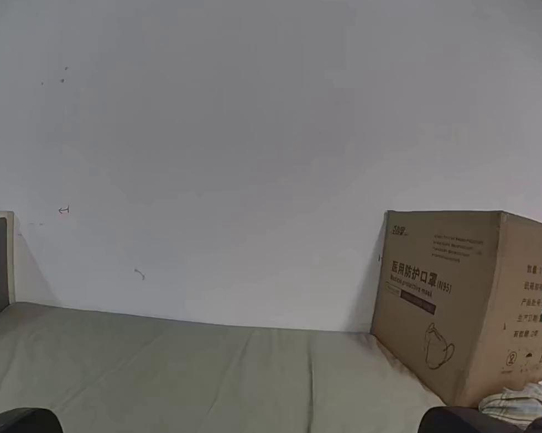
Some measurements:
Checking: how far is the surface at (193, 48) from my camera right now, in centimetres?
The depth is 110.6 cm.

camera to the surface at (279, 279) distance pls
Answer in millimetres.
The camera is 1144 mm from the surface at (279, 279).

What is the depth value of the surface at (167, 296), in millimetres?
About 1089 mm.

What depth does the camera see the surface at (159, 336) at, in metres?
About 0.899 m from the camera.

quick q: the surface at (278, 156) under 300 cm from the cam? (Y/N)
Y

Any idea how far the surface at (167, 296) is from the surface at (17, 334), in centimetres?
Around 55.6 cm.

